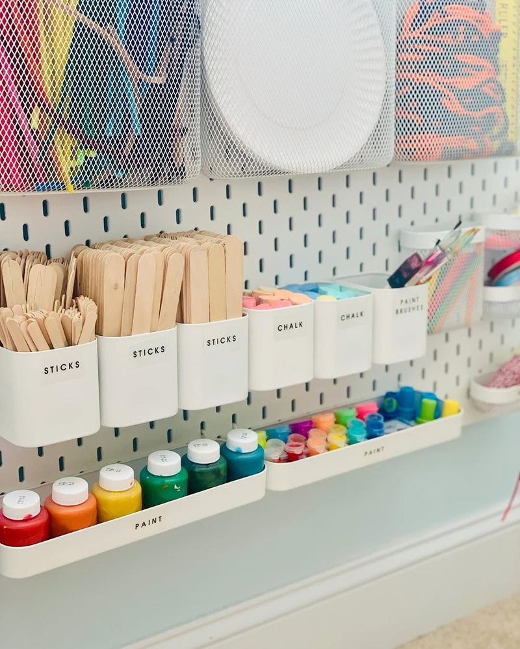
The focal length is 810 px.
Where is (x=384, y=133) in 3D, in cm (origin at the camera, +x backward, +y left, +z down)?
(-96, -15, -23)

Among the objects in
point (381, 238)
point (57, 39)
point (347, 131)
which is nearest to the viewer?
point (57, 39)

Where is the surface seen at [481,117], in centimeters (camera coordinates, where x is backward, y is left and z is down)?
(-103, -28, -26)

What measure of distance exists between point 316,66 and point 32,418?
1.58 feet

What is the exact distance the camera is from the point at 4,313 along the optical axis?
729mm

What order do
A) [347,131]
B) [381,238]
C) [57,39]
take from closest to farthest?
[57,39]
[347,131]
[381,238]

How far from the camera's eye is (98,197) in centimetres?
88

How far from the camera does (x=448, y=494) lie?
1333mm

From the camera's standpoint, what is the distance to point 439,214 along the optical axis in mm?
1194

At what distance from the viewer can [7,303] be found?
0.75 m

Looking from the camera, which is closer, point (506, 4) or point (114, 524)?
point (114, 524)

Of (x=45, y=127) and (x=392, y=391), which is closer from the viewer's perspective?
(x=45, y=127)

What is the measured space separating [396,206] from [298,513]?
458mm

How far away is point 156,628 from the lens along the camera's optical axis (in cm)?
104

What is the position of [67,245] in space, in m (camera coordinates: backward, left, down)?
(-0.87, 0.21, -0.09)

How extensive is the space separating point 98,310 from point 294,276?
0.35 meters

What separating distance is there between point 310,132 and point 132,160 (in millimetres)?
224

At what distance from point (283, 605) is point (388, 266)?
1.64 feet

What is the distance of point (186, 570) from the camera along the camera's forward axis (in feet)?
3.45

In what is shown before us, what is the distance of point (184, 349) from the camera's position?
0.83 meters

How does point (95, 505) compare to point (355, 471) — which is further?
point (355, 471)

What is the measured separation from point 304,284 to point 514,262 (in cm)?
36

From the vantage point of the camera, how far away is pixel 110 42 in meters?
0.74
